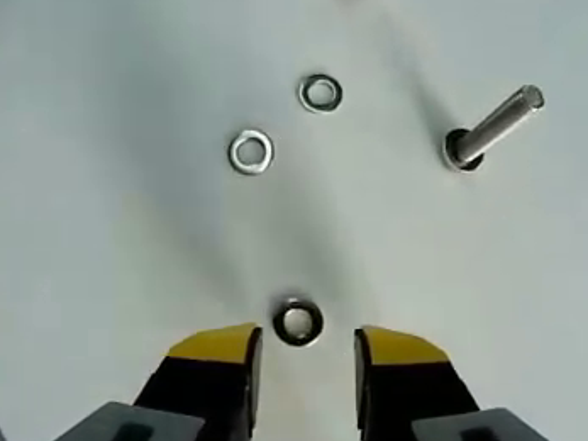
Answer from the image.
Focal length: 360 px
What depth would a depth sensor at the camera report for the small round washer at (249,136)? 0.151 meters
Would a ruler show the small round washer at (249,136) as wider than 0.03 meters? nope
